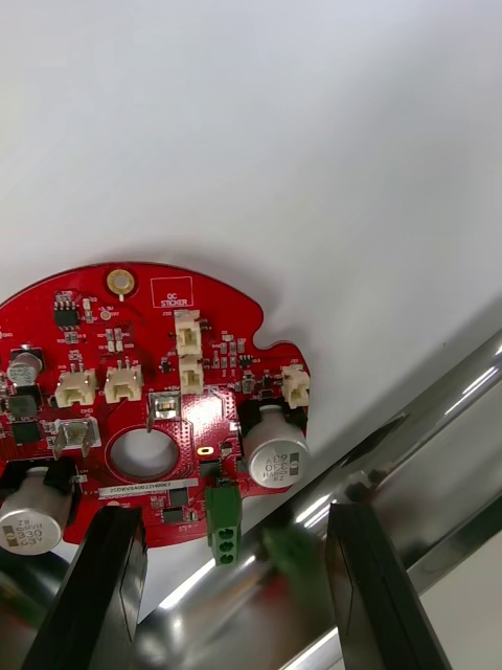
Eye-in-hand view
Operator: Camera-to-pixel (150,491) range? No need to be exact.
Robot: I'd say 12 centimetres.
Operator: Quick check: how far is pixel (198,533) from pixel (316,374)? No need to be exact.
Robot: Roughly 6 centimetres in a straight line.
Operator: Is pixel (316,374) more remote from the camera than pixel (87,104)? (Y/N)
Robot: Y.
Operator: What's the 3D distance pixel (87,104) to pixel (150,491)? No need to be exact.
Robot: That's roughly 10 centimetres.
